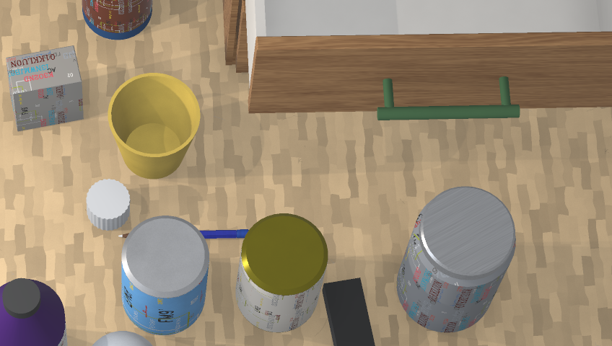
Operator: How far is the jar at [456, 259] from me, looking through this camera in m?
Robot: 1.79
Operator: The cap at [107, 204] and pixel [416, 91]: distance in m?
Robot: 0.30
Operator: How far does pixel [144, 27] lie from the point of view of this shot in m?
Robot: 2.02
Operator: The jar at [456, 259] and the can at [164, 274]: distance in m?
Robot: 0.24
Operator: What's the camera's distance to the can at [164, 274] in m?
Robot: 1.81
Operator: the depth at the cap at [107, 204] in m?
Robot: 1.92
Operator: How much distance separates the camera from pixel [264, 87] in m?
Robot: 1.79
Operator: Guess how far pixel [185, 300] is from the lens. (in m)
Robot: 1.83
